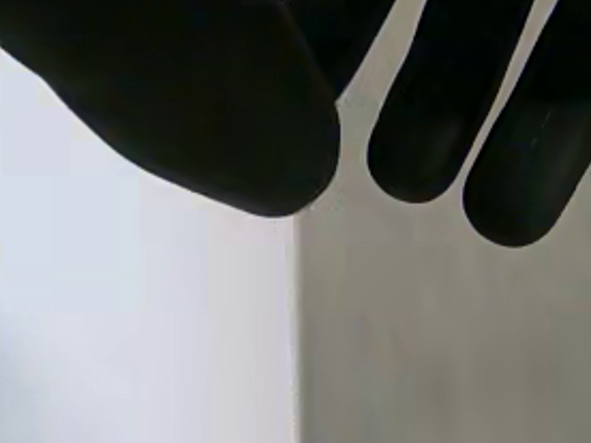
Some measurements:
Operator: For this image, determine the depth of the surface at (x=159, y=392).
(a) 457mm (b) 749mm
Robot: a
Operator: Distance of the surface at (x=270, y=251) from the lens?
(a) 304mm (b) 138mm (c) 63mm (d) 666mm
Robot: d
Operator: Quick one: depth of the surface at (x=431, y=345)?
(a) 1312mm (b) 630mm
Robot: b
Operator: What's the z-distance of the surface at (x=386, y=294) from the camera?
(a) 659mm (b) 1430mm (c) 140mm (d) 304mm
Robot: a
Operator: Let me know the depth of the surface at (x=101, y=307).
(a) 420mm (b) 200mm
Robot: a
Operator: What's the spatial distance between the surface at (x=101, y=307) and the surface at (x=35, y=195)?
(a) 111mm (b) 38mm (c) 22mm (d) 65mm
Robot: d
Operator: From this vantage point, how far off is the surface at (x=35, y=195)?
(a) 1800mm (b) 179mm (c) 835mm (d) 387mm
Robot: d
